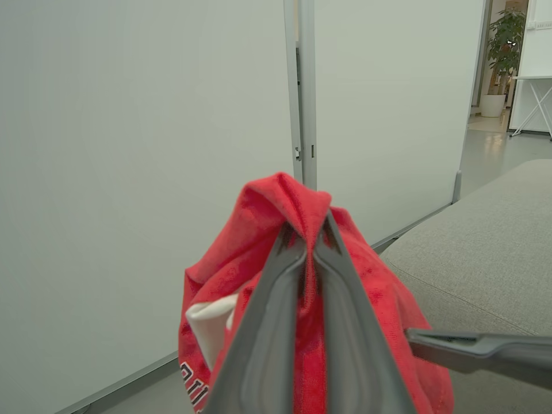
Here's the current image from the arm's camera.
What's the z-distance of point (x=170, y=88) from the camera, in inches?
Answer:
That's 20.9 inches.
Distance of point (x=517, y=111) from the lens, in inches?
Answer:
Depth: 129.2 inches.
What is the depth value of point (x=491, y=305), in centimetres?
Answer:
About 39.0 centimetres from the camera.
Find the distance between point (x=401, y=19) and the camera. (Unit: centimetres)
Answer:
Close to 80.1 centimetres.
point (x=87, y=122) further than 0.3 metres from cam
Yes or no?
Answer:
Yes
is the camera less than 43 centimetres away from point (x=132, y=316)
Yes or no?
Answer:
No
